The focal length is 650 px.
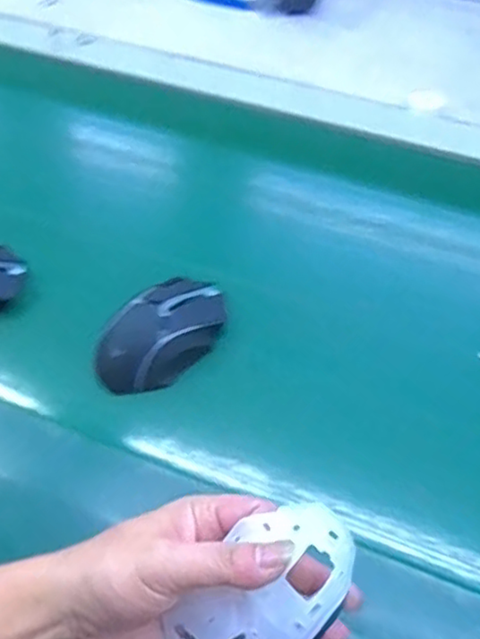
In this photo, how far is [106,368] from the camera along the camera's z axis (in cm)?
49.4

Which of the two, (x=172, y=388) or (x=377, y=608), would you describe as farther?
(x=172, y=388)

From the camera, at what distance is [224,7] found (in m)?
0.807

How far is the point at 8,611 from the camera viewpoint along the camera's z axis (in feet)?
1.072

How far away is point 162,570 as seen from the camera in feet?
1.016

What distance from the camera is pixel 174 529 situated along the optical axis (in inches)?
13.33

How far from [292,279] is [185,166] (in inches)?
8.65

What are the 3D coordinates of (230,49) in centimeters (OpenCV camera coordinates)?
(-1.2, -31.8, 77.3)

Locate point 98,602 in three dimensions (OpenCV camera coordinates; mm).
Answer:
(-69, 140, 314)

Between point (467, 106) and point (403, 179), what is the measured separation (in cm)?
16.0

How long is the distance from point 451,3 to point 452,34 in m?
0.070

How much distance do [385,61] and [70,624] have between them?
654 mm

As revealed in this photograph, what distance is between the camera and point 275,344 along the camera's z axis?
56.3cm

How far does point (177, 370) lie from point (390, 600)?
8.59 inches

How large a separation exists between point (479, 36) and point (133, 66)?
39.3 centimetres

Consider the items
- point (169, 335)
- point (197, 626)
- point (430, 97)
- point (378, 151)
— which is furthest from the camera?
point (430, 97)

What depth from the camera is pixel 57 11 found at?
0.807m

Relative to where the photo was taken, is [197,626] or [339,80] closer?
[197,626]

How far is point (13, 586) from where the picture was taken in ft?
1.091

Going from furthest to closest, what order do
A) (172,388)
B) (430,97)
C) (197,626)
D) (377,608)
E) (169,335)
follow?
(430,97) > (172,388) > (169,335) > (377,608) > (197,626)

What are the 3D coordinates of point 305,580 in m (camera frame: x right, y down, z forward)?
(0.033, 0.132, 0.326)

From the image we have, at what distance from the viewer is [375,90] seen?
71.5 centimetres

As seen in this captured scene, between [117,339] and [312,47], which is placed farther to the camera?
[312,47]
